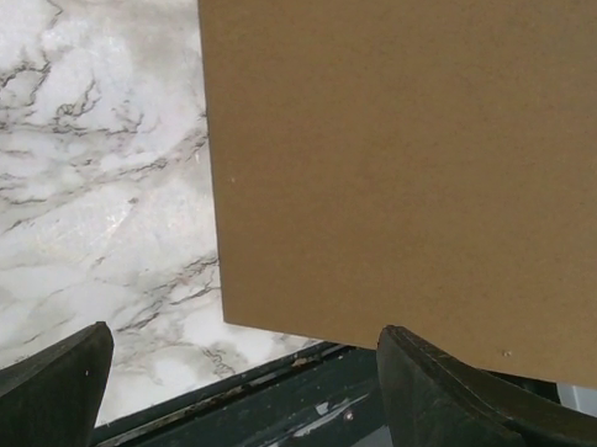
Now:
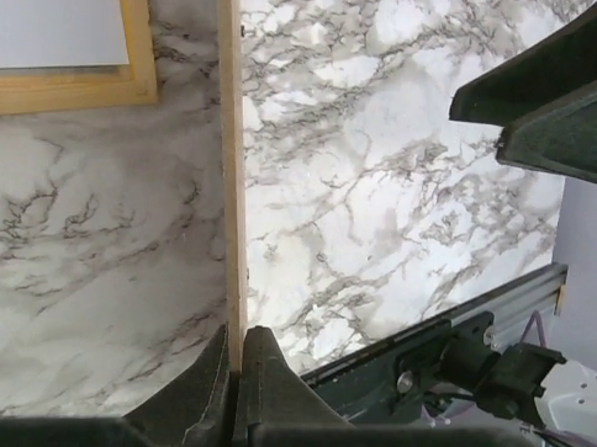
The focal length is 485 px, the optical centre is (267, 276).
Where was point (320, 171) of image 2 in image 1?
hidden
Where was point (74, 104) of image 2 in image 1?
out of view
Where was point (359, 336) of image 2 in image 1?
hidden
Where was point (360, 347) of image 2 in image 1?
hidden
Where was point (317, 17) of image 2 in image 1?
out of view
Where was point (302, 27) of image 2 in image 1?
out of view
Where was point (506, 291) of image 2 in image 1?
hidden
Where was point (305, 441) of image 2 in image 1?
on the gripper
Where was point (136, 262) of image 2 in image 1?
[139, 180]
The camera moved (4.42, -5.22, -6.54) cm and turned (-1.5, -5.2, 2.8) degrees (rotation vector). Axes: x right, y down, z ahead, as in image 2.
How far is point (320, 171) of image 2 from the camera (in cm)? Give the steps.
Match in image 1: hidden, so can't triangulate
Depth ~ 43.9 cm
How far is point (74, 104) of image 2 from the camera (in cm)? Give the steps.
Match in image 1: out of view, so can't triangulate
Depth ~ 29.2 cm
